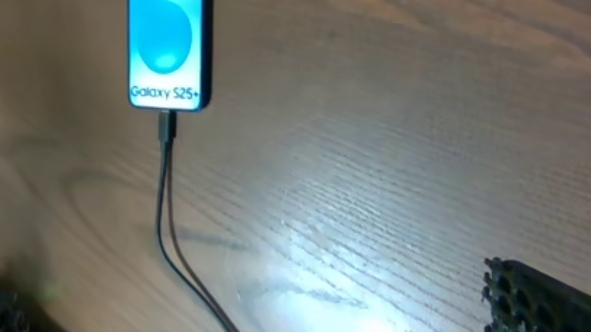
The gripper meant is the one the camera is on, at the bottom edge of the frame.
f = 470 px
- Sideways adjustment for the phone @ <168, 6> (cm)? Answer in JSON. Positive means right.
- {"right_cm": -5.3}
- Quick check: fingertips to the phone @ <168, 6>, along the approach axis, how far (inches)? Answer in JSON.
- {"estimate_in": 11.6}
